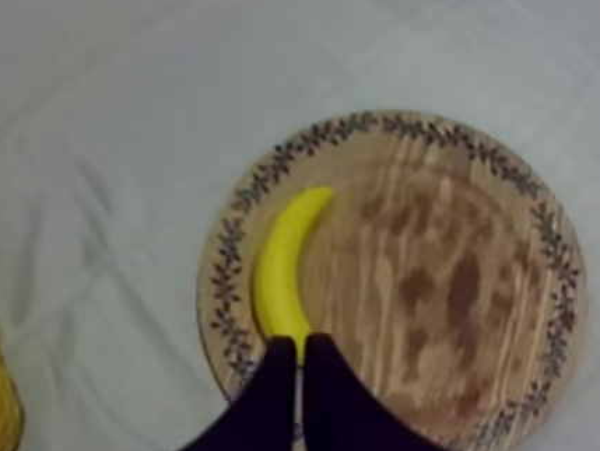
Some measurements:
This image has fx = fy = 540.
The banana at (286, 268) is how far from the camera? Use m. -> 0.442 m
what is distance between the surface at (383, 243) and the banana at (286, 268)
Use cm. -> 8.7 cm
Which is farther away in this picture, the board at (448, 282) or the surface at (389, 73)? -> the surface at (389, 73)
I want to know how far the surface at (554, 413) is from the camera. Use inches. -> 15.2 in
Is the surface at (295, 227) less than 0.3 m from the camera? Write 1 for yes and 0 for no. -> 0
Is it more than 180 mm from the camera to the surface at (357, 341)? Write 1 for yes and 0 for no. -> 1
